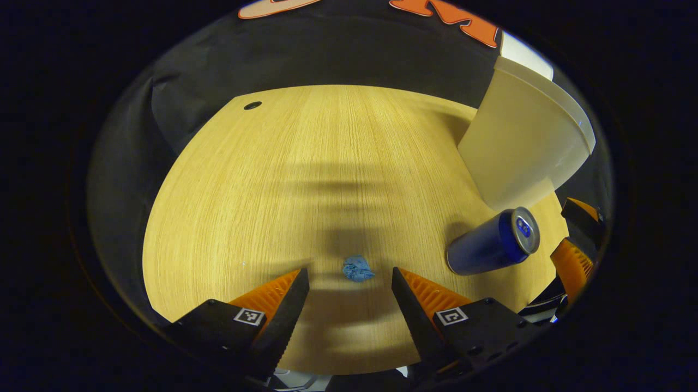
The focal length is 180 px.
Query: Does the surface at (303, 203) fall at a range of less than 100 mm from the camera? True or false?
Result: false
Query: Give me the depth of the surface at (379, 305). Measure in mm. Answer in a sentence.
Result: The camera is 144 mm from the surface at (379, 305).
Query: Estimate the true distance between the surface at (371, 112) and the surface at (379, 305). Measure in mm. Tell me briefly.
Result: Straight line: 368 mm.
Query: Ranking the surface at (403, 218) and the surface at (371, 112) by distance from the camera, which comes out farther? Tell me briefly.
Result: The surface at (371, 112), by depth.
